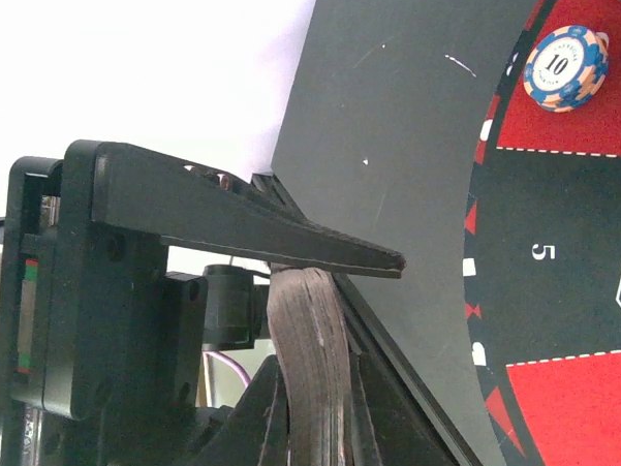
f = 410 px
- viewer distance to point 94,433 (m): 0.11
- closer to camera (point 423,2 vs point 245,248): point 245,248
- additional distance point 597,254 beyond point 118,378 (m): 0.10
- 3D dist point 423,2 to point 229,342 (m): 0.36
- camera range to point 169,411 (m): 0.14
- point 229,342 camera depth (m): 0.41
